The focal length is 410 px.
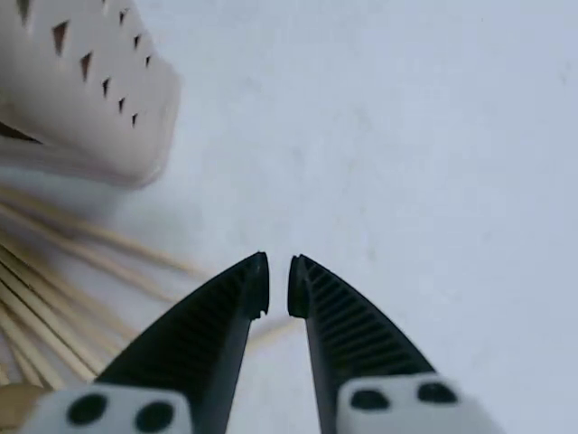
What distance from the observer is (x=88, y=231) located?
0.214 m

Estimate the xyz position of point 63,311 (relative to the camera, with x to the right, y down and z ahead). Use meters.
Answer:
(-0.119, 0.048, 0.208)

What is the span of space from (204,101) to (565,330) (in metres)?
0.235

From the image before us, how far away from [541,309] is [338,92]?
0.538 ft

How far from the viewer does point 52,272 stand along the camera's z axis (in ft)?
0.690

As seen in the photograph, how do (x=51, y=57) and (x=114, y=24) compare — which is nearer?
(x=51, y=57)

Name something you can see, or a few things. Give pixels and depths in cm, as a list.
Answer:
- chopsticks (54, 299): 20.8 cm
- basket (82, 90): 13.0 cm

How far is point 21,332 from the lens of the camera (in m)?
0.205

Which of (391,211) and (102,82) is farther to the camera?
(391,211)

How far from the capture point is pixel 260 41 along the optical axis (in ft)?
0.763

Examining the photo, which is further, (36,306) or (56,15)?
(36,306)

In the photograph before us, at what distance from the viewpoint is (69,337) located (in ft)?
0.679

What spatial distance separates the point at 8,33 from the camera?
0.091 meters

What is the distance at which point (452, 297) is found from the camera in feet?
0.726

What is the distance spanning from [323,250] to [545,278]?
0.124m

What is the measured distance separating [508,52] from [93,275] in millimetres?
264

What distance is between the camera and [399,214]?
8.87 inches

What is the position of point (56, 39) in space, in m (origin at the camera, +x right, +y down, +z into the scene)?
(-0.066, -0.048, 0.111)
